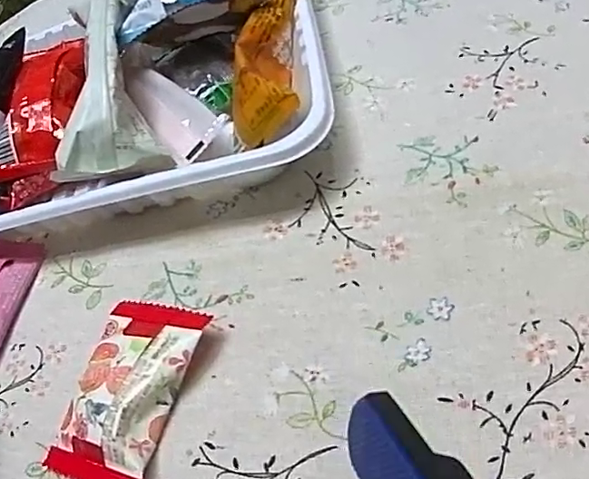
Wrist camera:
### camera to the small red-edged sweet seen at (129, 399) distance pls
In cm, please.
17.5

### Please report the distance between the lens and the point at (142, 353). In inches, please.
7.4

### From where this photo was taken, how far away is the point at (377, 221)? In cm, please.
21.0

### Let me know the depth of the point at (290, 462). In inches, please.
6.3

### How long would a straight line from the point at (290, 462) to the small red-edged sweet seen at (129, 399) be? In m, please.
0.059

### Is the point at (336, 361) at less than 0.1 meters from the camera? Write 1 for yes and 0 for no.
0

